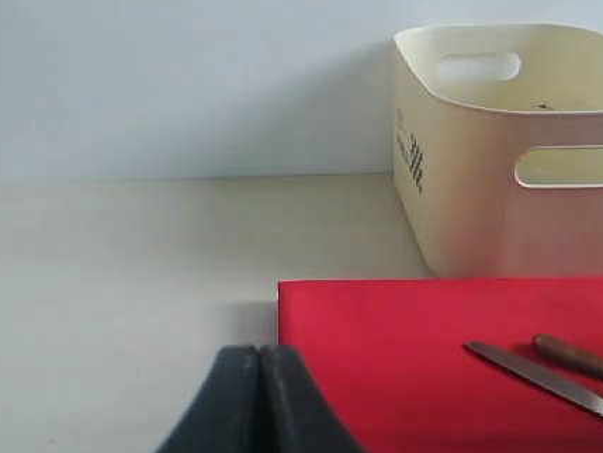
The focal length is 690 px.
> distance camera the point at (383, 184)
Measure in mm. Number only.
617
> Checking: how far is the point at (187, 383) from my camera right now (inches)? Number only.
15.3
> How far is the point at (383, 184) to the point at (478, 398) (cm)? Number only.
28.4
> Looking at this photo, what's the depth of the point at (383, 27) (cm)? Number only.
58.4
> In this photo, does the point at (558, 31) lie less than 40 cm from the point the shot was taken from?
no
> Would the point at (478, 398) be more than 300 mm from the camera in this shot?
yes
